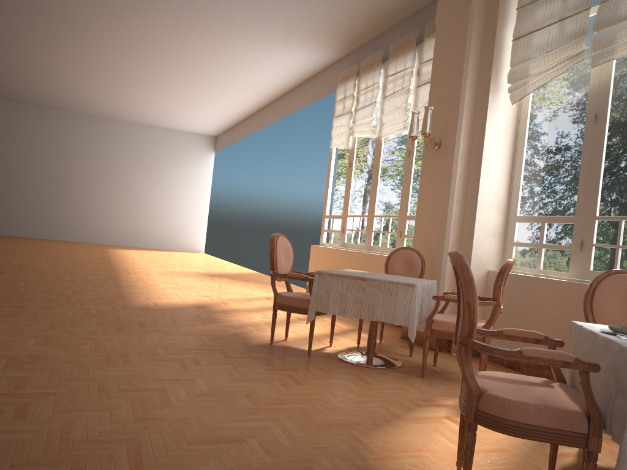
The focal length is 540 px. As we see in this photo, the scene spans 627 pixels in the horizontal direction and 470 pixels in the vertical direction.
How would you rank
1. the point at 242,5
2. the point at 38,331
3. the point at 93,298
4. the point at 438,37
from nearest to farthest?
1. the point at 38,331
2. the point at 438,37
3. the point at 93,298
4. the point at 242,5

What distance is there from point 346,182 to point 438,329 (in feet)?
15.4

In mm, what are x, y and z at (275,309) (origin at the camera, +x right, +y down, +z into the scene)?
(-312, 561, 4497)

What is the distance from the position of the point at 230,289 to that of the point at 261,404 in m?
5.52

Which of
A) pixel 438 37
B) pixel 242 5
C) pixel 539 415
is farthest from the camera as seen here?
pixel 242 5

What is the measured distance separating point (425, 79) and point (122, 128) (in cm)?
1338

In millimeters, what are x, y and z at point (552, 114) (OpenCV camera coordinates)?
(2040, -1083, 4632)

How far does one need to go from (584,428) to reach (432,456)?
795 mm

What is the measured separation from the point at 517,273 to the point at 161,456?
3.64 meters

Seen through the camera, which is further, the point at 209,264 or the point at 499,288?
the point at 209,264

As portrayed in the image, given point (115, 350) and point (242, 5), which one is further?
point (242, 5)

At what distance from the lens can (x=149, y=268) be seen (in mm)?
10460

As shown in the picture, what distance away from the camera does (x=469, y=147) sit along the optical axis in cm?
503

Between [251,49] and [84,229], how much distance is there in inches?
410

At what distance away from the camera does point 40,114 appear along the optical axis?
16.5 meters

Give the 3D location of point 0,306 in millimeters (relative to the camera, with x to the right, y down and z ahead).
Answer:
(-2840, 587, 4924)

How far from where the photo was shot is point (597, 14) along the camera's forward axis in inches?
159

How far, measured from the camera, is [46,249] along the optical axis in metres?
12.3

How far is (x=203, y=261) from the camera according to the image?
14.1 meters

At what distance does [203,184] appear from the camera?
726 inches

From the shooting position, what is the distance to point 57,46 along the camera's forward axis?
10.2 meters

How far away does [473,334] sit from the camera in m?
1.99

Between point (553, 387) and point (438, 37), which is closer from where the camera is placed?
point (553, 387)
